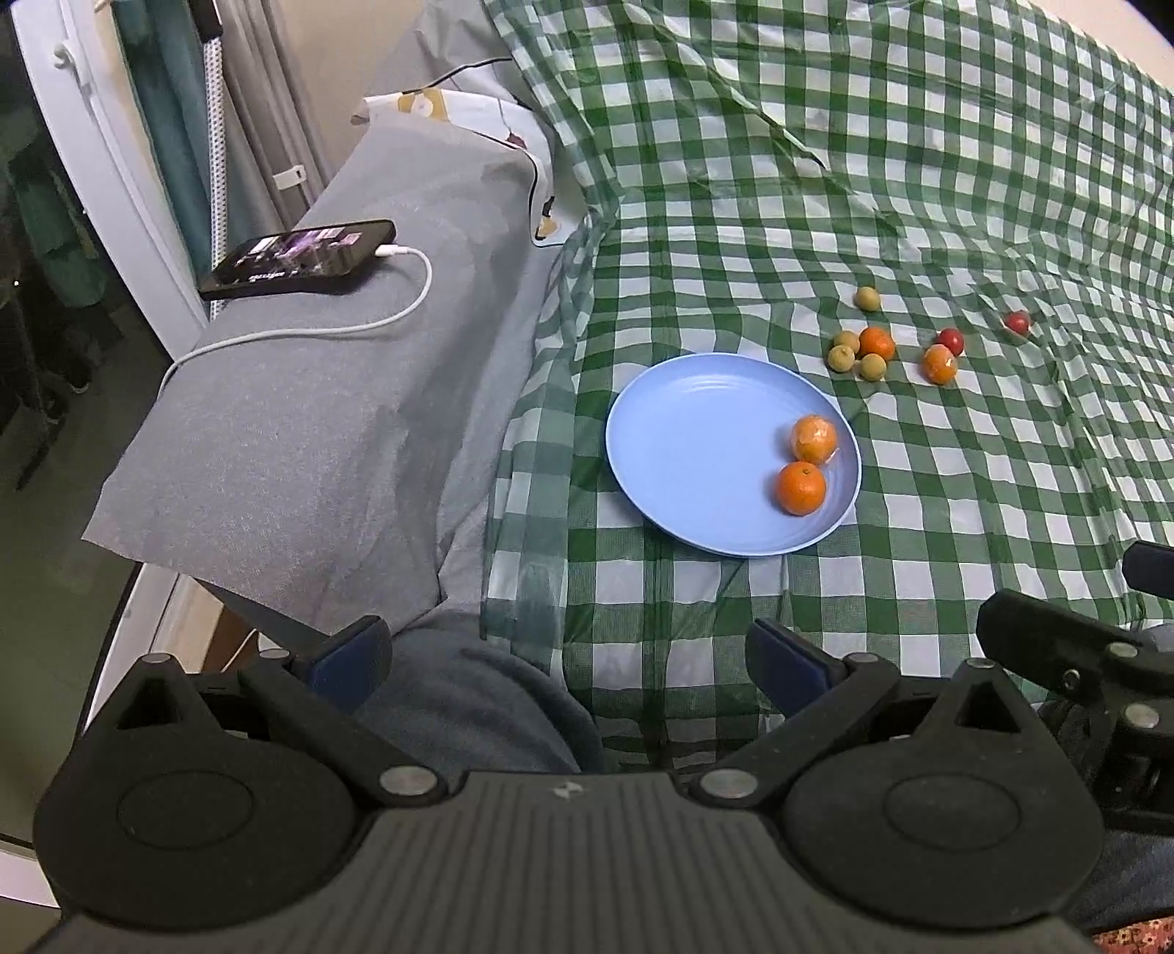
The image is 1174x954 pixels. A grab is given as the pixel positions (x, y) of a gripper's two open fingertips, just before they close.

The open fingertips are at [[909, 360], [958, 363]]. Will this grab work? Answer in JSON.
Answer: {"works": true}

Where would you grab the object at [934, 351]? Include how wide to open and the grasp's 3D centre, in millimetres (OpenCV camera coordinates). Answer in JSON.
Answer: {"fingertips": [[909, 348], [966, 390]], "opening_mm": 73, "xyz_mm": [364, -120, 445]}

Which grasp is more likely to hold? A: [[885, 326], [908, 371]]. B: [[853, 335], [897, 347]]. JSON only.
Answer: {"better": "B", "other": "slips"}

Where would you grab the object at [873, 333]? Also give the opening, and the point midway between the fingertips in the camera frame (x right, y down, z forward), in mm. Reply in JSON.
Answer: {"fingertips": [[840, 338], [908, 348]], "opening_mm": 79, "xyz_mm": [303, -146, 472]}

